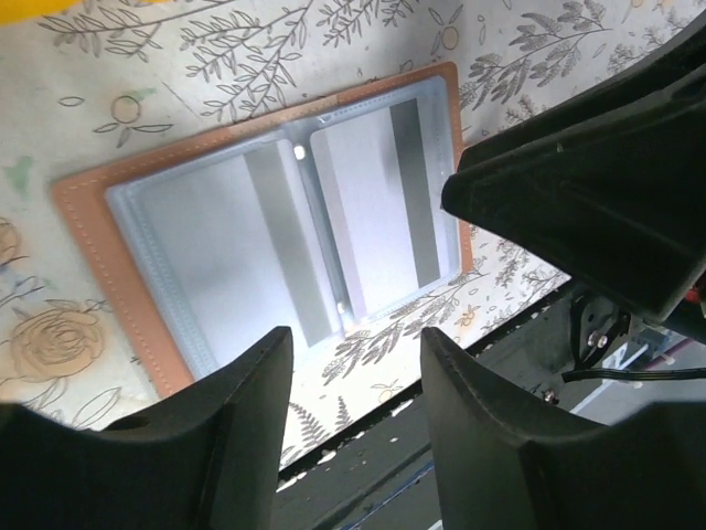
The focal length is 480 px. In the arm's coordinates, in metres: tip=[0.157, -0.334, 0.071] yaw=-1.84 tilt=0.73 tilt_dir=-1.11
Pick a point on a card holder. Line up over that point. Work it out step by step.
Card holder: at (292, 232)
Going straight down, the gripper lands at: (278, 266)
Error right in the image ≈ 0.008 m
Error up in the image ≈ 0.014 m
Image right, in the arm's axes = (cos(yaw), sin(yaw)) = (cos(-1.84), sin(-1.84)) = (-0.266, -0.964)
Image up, in the arm's axes = (-sin(yaw), cos(yaw)) = (0.964, -0.266)
Move = error right · image right + error up · image up = 0.008 · (-0.266, -0.964) + 0.014 · (0.964, -0.266) = (0.011, -0.011) m
New position = tip + move = (0.157, -0.334) + (0.011, -0.011) = (0.168, -0.345) m
Length of the move = √(0.011² + (-0.011)²) = 0.016 m
Lined up before the move (within 0.02 m)? 0.016 < 0.02, so yes
